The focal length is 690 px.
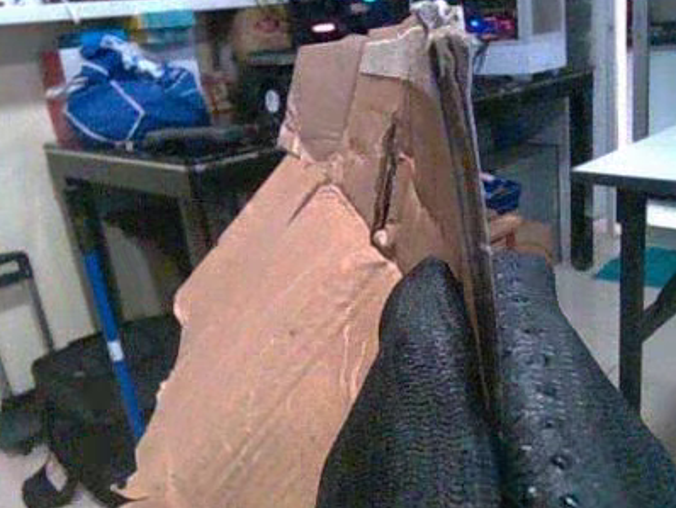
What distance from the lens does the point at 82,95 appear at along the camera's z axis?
1513mm

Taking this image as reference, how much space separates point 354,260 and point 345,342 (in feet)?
0.068

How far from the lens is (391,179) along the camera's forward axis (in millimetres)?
141

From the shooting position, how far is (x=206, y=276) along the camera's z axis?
222 millimetres

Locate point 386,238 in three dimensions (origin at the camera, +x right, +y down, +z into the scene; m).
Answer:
(0.010, -0.003, 0.143)

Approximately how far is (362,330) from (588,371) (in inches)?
2.81

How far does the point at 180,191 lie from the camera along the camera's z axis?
126.8 centimetres

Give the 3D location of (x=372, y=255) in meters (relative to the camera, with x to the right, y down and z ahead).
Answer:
(0.008, 0.000, 0.147)

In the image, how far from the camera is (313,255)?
0.542 ft

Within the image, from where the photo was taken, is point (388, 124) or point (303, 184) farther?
point (303, 184)

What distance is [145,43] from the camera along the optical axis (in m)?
1.664

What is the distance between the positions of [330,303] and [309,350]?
1.1cm

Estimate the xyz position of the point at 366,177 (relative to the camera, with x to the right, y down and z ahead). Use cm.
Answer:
(0.6, -1.7, 15.5)

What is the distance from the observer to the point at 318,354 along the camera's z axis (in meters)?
0.141

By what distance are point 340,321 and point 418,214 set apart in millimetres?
29

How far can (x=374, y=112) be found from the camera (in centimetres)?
15.4

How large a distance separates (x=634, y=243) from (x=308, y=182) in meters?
0.765

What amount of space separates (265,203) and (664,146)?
2.740 feet

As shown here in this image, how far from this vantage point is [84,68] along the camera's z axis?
154.1cm
